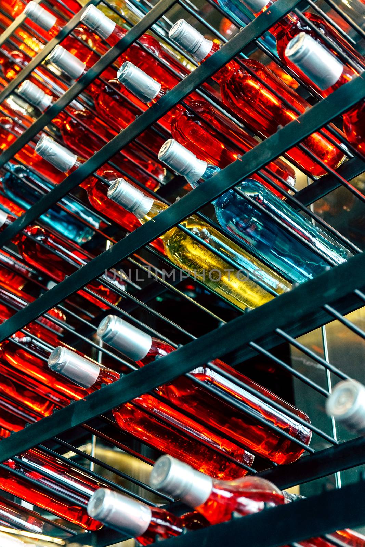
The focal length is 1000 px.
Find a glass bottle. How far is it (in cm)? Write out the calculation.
Pixel: (212, 402)
Edges: (99, 325), (302, 450)
Size in the image = sqrt((302 - 99)^2 + (450 - 325)^2) = 238 px
Real size ≈ 29.2 cm
Depth = focal length * real size / size in the image = 1000 * 29.2 / 238 = 122.7 cm
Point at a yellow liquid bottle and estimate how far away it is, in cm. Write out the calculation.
Pixel: (203, 255)
Edges: (109, 186), (272, 298)
Size in the image = sqrt((272 - 109)^2 + (298 - 186)^2) = 198 px
Real size ≈ 25.0 cm
Depth = focal length * real size / size in the image = 1000 * 25.0 / 198 = 126.3 cm
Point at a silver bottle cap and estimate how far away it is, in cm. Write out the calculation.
Pixel: (119, 511)
Edges: (90, 498), (148, 524)
Size in the image = sqrt((148 - 90)^2 + (524 - 498)^2) = 64 px
Real size ≈ 6.4 cm
Depth = focal length * real size / size in the image = 1000 * 6.4 / 64 = 100.0 cm
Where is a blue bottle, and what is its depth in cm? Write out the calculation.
Pixel: (259, 221)
Edges: (162, 147), (326, 268)
Size in the image = sqrt((326 - 162)^2 + (268 - 147)^2) = 204 px
Real size ≈ 25.2 cm
Depth = focal length * real size / size in the image = 1000 * 25.2 / 204 = 123.5 cm
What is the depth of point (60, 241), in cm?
158.1
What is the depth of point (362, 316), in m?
1.50
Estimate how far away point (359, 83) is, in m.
1.00
